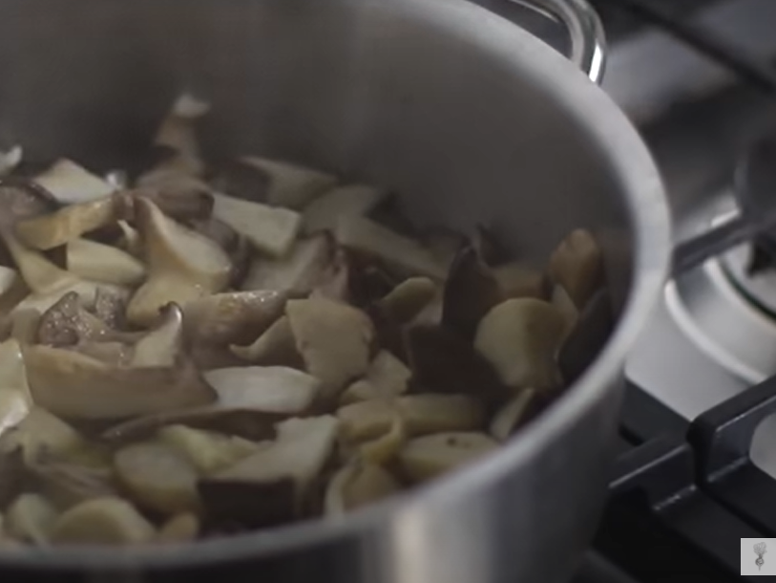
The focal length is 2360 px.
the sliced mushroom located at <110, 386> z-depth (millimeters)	547
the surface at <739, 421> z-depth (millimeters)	547
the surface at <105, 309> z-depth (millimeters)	598
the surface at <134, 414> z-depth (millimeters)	549
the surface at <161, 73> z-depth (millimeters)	640
